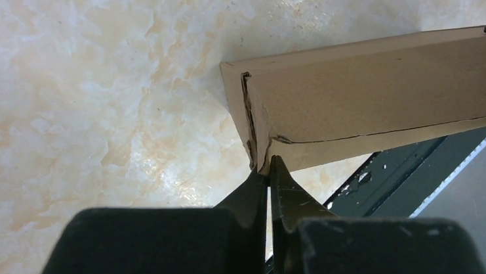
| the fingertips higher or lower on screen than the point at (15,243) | higher |
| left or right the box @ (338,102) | right |
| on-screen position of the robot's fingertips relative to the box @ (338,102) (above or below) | below |
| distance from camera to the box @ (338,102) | 5.2 in |
